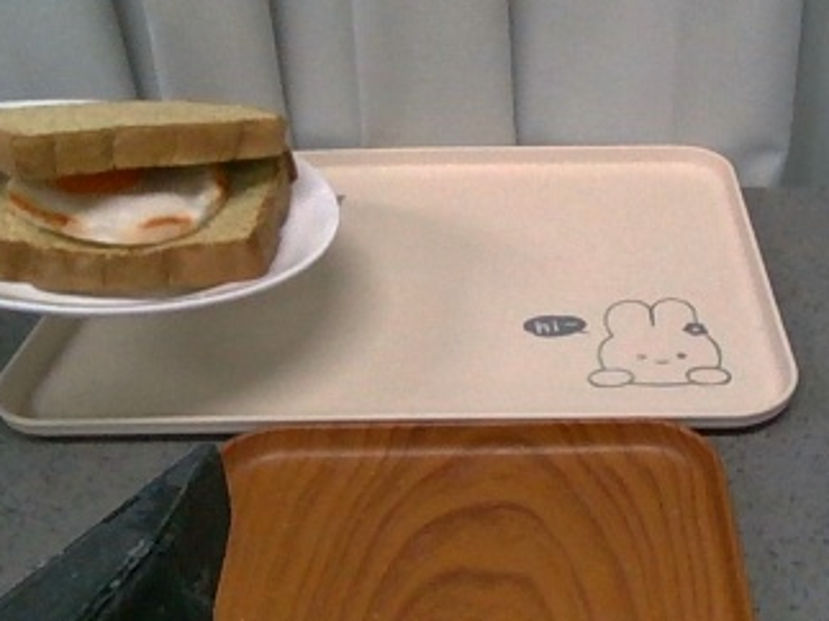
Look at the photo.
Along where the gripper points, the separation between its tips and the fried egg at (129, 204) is 31.4 centimeters.
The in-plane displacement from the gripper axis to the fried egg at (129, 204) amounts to 19.0 centimeters left and 13.8 centimeters down.
